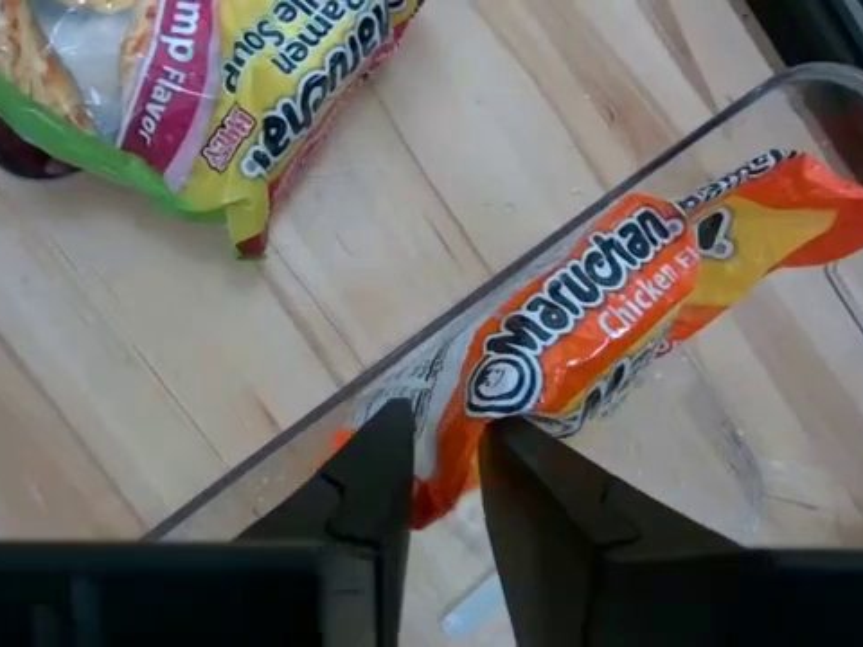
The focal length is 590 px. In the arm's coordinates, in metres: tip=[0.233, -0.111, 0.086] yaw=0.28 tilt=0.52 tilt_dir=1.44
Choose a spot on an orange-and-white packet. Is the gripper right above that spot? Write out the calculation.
Orange-and-white packet: at (540, 358)
Spot straight below the gripper: (451, 425)
Offset right in the image ~ 0.013 m
Offset up in the image ~ 0.012 m
Image right, in the arm's axes = (cos(yaw), sin(yaw)) = (cos(0.28), sin(0.28)) = (0.961, 0.276)
Image up, in the arm's axes = (-sin(yaw), cos(yaw)) = (-0.276, 0.961)
Move = offset right * image right + offset up * image up = 0.013 * (0.961, 0.276) + 0.012 * (-0.276, 0.961) = (0.009, 0.015) m
Goal = tip + move = (0.233, -0.111) + (0.009, 0.015) = (0.242, -0.096) m
Length of the move = sqrt(0.009**2 + 0.015**2) = 0.017 m
Lined up (within 0.02 m)? 0.017 < 0.02, so yes
